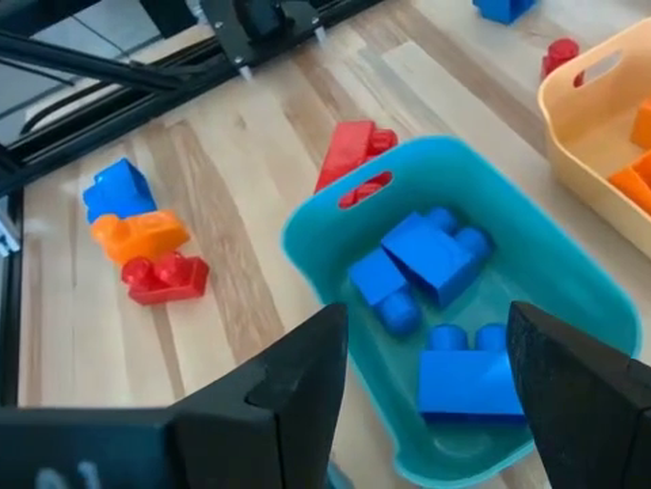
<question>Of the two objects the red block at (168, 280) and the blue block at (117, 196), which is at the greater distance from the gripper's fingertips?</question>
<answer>The blue block</answer>
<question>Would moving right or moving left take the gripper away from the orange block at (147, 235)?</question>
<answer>Right</answer>
